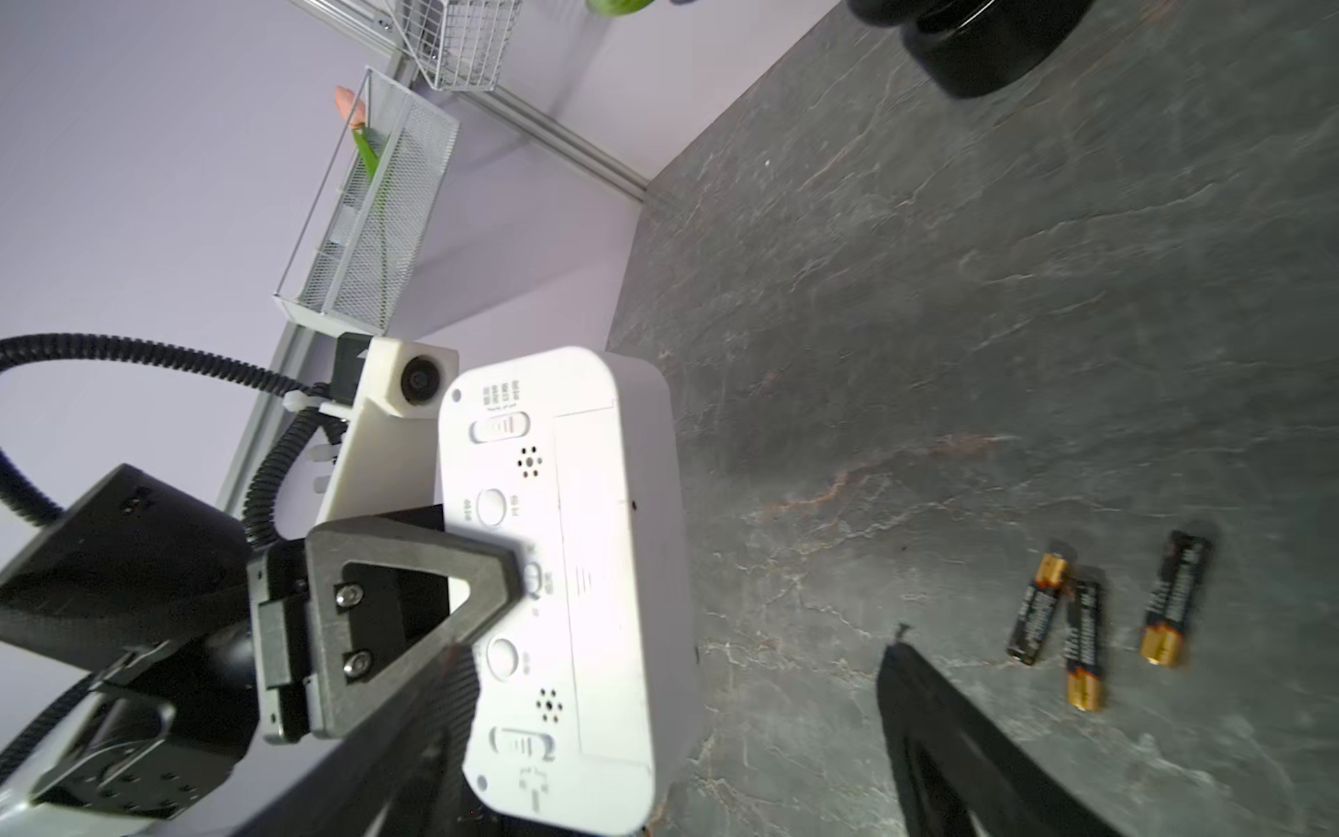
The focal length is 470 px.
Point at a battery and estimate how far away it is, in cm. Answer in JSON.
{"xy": [1188, 553], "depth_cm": 16.5}
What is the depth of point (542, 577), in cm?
13.5
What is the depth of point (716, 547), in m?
0.38
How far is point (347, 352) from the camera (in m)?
0.18
